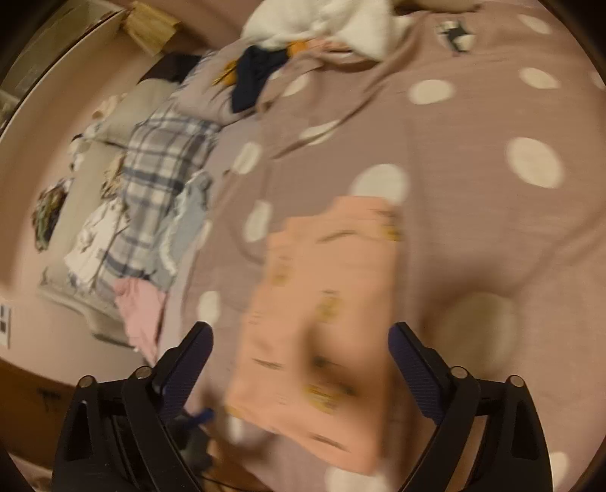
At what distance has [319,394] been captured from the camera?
152 mm

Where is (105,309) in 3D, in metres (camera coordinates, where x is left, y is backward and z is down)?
(0.750, -0.640, 0.185)

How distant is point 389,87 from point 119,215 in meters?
0.70

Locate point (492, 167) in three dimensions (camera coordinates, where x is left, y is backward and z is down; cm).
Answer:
(-17.9, -15.3, -8.7)

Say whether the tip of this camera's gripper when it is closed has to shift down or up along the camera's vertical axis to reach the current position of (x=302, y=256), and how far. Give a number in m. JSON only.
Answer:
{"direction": "up", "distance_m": 0.040}

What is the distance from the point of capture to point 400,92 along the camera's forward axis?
251 millimetres

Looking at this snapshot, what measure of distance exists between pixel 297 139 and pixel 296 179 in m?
0.08

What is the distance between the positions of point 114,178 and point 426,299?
34.70 inches

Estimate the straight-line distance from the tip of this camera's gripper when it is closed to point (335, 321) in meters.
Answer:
0.05

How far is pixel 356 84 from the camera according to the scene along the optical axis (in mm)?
305

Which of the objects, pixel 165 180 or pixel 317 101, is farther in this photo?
pixel 165 180

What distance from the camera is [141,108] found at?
0.66 metres

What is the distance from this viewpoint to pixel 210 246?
413 mm

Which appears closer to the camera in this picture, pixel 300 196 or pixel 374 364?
pixel 374 364

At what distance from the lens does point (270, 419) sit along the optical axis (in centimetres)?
17.1

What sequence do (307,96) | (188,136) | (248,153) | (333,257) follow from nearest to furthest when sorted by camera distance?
(333,257)
(307,96)
(248,153)
(188,136)

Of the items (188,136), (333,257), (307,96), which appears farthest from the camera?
(188,136)

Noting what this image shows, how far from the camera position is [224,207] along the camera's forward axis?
16.77 inches

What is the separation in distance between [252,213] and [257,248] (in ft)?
0.24

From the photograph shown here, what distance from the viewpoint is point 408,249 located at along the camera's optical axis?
0.602ft

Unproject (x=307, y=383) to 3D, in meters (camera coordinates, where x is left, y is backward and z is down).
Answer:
(-0.004, -0.160, 0.093)

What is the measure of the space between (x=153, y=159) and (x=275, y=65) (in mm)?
432

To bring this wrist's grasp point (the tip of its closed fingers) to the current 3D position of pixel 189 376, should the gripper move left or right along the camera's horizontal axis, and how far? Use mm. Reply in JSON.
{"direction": "left", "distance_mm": 48}

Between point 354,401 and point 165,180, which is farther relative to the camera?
point 165,180

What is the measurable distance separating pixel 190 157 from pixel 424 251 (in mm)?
667

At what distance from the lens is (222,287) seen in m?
0.34

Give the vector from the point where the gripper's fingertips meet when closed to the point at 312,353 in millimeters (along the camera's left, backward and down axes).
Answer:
(-6, -38, 34)
